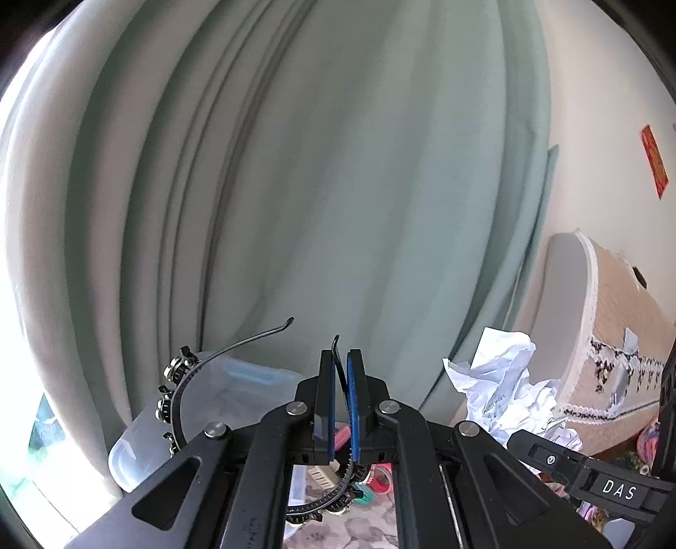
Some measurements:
[INFO] the surface at (542, 172) depth (from camera) (inches): 12.7
[INFO] the surface at (386, 175) depth value (inches): 15.3
[INFO] the surface at (169, 218) observed depth (inches): 13.4
[INFO] viewer distance to the surface at (352, 135) (inches): 14.5
[INFO] camera depth of the surface at (505, 122) (inches): 13.1
[INFO] camera range to the surface at (242, 117) (inches): 13.8
[INFO] d(the surface at (386, 175), the surface at (542, 172)) (inches): 11.7
[INFO] camera depth of the surface at (157, 250) (inches): 12.7
